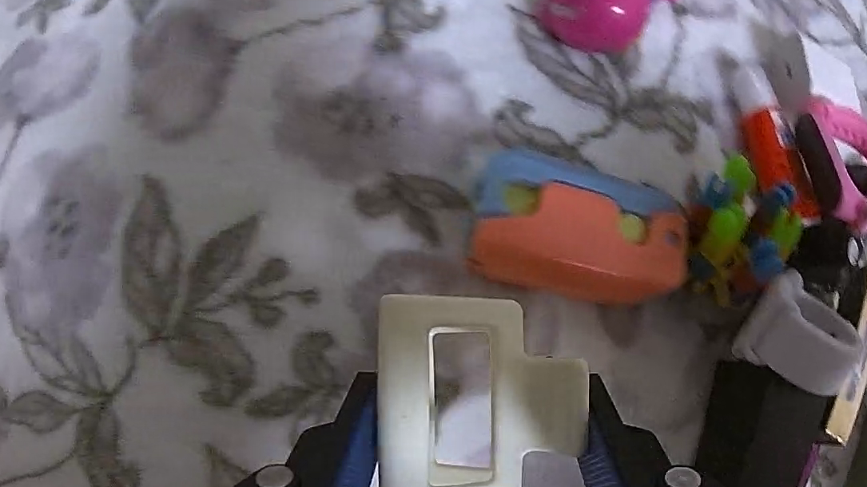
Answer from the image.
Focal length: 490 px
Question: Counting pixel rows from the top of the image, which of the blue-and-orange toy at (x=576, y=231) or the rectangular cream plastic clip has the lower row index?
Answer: the blue-and-orange toy

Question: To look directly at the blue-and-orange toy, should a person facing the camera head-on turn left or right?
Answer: left

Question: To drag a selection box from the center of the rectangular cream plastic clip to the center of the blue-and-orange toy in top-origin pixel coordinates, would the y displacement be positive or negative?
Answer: negative

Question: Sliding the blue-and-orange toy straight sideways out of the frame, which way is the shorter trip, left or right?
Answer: right

